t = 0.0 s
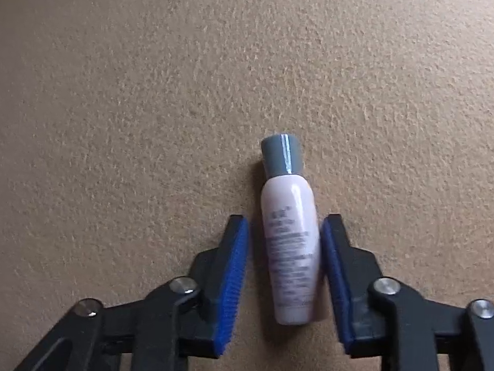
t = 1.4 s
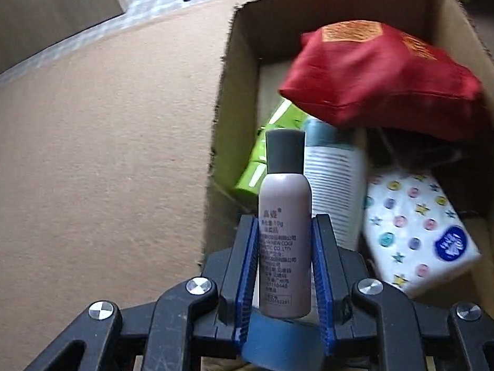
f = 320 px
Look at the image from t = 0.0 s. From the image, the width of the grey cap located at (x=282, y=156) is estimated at 15mm.
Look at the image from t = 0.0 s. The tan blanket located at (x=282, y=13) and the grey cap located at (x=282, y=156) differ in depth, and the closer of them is the grey cap.
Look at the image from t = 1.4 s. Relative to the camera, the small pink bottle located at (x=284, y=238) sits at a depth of 108mm.
